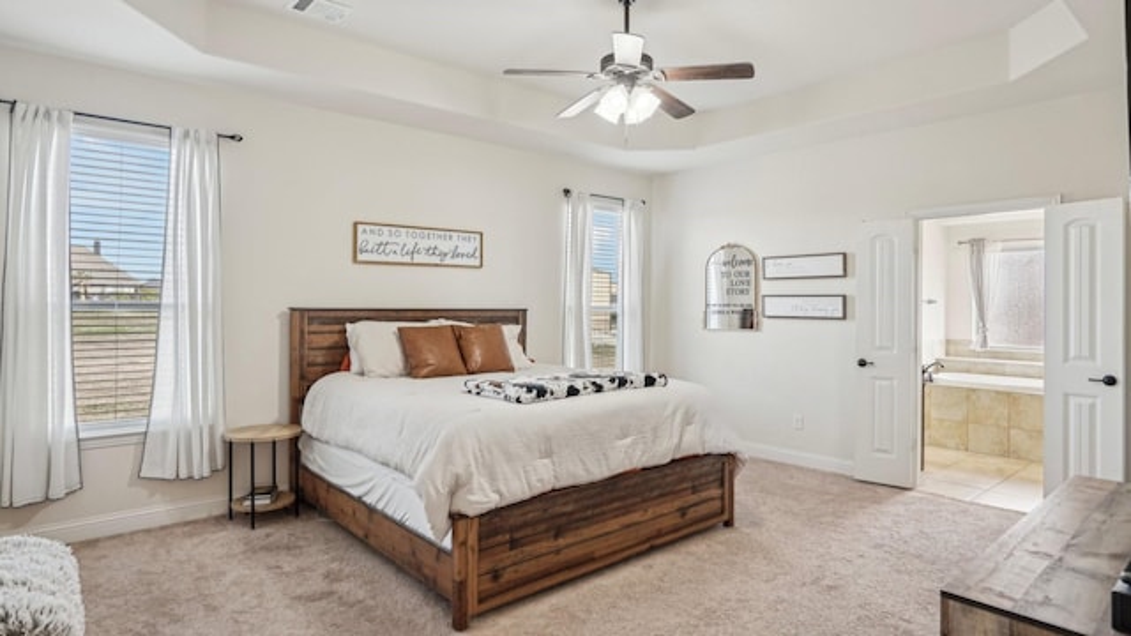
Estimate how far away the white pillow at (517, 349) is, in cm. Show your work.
Opposite edges: (509, 324), (525, 369)
True size ~ 35.0 cm
Apparent size = sqrt((525 - 509)**2 + (369 - 324)**2) = 48 px
Focal length ~ 620 px
Depth = focal length * true size / apparent size = 620 * 35.0 / 48 = 452.1 cm
